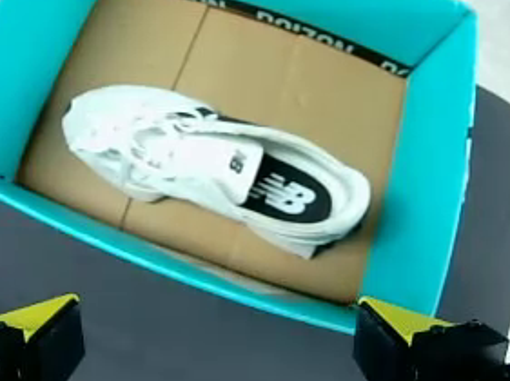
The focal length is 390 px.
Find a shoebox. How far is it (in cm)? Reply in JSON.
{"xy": [280, 29], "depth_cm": 42.0}
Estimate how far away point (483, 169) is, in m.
0.400
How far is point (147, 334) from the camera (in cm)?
36.8
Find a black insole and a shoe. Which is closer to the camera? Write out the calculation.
Black insole: pixel (284, 193), depth: about 34.1 cm
Shoe: pixel (155, 144), depth: about 30.4 cm
Depths: 30.4 < 34.1
Answer: shoe
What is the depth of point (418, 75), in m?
0.378
